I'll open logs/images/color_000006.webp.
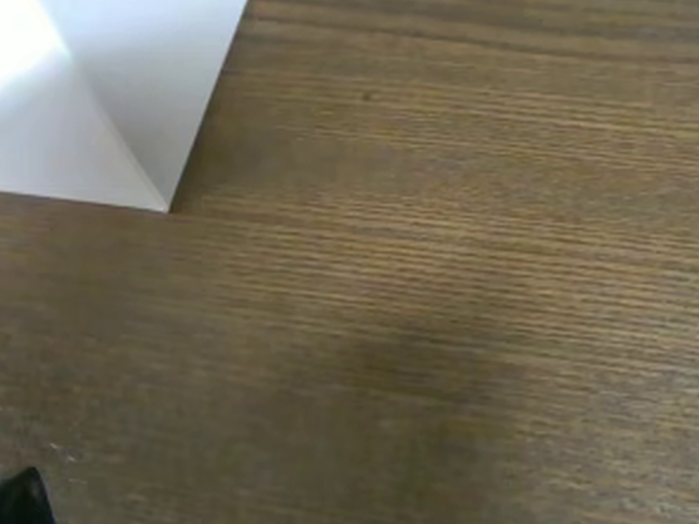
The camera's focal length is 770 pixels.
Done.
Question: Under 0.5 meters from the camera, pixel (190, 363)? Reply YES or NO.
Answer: YES

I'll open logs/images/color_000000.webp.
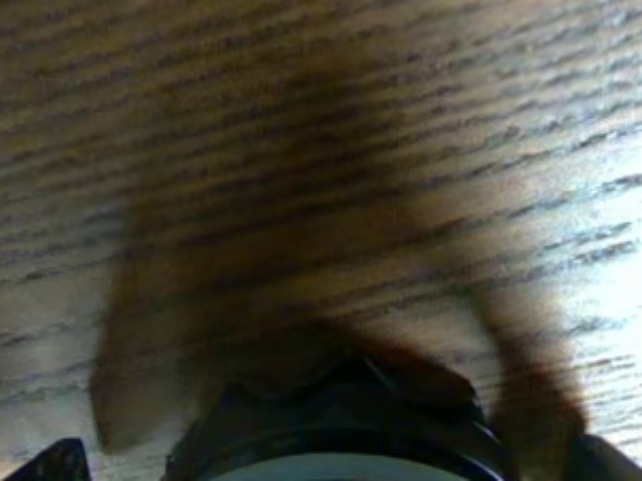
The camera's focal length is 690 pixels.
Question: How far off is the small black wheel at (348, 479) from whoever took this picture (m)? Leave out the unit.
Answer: 0.071

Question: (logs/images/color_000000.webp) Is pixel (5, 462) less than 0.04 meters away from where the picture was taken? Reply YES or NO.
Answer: NO

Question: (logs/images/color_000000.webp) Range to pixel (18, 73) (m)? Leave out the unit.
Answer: 0.076

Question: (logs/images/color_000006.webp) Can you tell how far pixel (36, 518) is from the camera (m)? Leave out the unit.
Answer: 0.099

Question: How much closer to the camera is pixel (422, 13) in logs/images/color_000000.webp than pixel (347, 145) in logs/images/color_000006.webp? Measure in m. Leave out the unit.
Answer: 0.163

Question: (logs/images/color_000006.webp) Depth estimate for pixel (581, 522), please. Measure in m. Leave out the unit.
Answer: 0.176

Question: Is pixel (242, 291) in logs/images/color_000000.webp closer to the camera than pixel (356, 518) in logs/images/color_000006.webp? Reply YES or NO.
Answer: YES

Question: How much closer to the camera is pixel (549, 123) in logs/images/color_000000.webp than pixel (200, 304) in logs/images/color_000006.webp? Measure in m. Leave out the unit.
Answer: 0.139

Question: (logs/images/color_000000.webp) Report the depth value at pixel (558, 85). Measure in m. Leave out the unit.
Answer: 0.075

